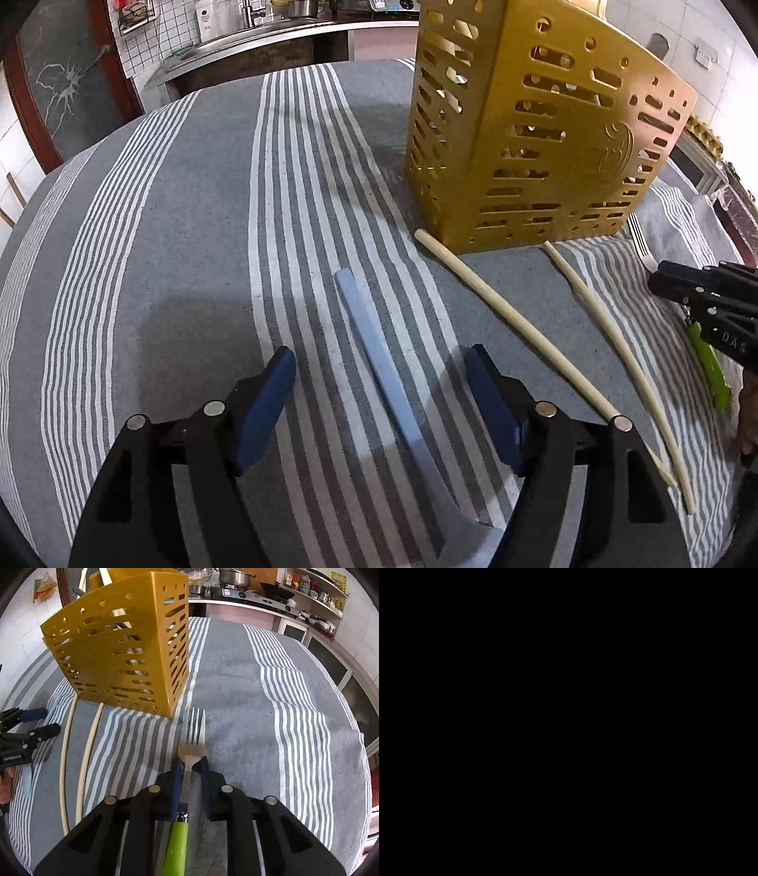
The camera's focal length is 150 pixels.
From where the camera stands, is the yellow perforated holder @ (123,658) or the fork @ (193,733) closer? Answer: yellow perforated holder
For this image, determine the depth of point (294,666). Use cm. Roughly is fine. Answer: 21
How far from the camera would you say point (263,740) is? Use cm. Roughly is fine. Answer: 13
Please report the distance between the lens and point (281,768). Use cm. Roughly is fine. Answer: 11
how far the yellow perforated holder @ (123,658) from the fork @ (193,733)
Use cm. Roughly is fine. Answer: 9
What is the true 3D distance from point (119,633) to point (301,729)? Use cm. Roughly is fine. Answer: 20
